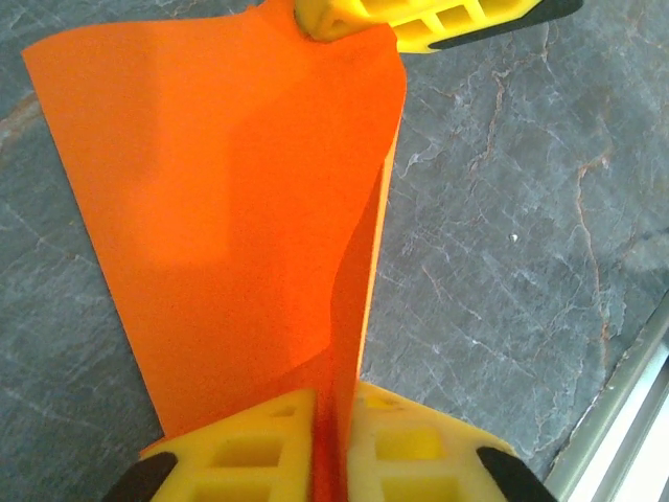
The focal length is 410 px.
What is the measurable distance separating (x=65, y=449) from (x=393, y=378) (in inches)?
3.46

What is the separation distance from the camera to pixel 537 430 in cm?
15.2

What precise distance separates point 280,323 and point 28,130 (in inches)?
3.08

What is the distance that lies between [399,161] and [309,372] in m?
0.085

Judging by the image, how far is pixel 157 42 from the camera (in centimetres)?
11.2

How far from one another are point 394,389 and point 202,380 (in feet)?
0.197

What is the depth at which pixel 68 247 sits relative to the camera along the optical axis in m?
0.097

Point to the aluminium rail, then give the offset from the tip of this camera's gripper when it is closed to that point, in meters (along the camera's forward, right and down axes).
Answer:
[627,408], offset (0.087, 0.131, 0.035)

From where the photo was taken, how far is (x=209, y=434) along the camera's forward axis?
0.068m

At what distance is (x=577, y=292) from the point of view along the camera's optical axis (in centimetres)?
18.4

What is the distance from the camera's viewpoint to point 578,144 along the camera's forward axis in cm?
21.5

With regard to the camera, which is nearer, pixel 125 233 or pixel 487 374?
pixel 125 233

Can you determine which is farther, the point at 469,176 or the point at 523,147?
the point at 523,147

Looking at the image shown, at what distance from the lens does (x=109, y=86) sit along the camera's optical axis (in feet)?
0.346

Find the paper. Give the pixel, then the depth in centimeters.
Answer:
(230,209), 11.0 centimeters

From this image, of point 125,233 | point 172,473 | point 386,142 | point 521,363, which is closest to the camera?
point 172,473

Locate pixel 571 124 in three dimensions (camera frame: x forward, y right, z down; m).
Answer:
(0.216, 0.128, -0.067)

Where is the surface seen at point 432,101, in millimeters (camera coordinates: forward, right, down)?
(170, 43, -62)

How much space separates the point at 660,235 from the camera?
0.232 metres
